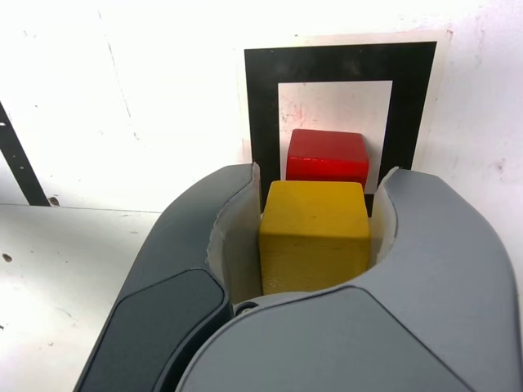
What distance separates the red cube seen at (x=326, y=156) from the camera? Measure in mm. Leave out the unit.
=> 158
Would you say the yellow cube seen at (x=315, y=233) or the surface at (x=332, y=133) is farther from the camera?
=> surface at (x=332, y=133)
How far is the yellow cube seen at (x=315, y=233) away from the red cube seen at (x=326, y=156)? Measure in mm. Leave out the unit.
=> 55
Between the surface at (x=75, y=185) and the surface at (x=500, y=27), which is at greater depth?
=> surface at (x=75, y=185)
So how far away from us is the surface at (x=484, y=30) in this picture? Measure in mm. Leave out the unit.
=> 150
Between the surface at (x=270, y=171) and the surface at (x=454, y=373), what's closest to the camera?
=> surface at (x=454, y=373)
